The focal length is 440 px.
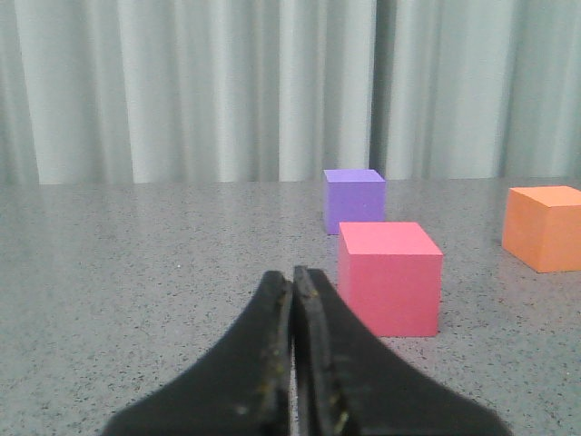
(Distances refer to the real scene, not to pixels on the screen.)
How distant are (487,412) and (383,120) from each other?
689 mm

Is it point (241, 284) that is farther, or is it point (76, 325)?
point (241, 284)

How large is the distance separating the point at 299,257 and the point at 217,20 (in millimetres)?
398

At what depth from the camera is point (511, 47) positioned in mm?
677

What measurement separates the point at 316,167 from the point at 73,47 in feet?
1.35

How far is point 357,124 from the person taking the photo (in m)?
0.70

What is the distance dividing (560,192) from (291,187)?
36.2 cm

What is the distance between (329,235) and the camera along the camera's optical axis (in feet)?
1.59

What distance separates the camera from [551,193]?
0.42 meters

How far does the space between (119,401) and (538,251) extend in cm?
35.4

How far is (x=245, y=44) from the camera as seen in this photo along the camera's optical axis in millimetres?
676

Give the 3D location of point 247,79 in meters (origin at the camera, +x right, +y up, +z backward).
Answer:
(-0.068, 0.184, -0.692)

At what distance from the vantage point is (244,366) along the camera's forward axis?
2.83 inches

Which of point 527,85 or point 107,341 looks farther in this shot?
point 527,85

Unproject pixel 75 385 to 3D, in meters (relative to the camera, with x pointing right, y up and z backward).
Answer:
(-0.124, -0.108, -0.259)

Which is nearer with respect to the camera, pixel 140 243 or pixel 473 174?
pixel 140 243

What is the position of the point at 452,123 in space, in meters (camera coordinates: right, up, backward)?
(0.263, 0.120, -0.730)

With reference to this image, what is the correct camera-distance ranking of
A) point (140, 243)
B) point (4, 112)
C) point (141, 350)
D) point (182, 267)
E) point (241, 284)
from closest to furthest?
point (141, 350) → point (241, 284) → point (182, 267) → point (140, 243) → point (4, 112)

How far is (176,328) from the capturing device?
0.31m

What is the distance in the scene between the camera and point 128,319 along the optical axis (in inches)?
12.84

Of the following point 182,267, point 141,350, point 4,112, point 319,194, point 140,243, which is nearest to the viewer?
point 141,350

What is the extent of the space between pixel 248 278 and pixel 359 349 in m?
0.32

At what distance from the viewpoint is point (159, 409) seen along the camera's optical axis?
58mm
